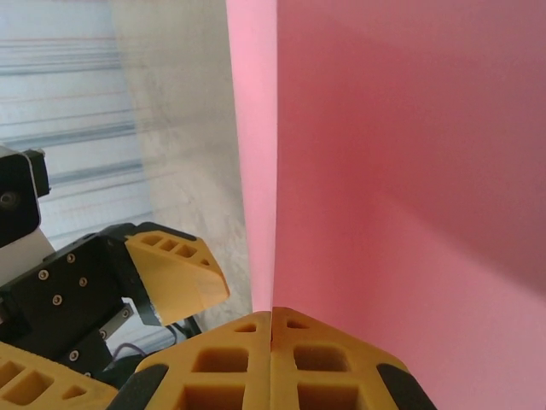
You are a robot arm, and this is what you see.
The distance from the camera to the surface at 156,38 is 32.0 cm.
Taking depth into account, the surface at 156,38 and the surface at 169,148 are 11.6 cm apart.
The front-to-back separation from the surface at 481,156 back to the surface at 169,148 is 30.2 cm.
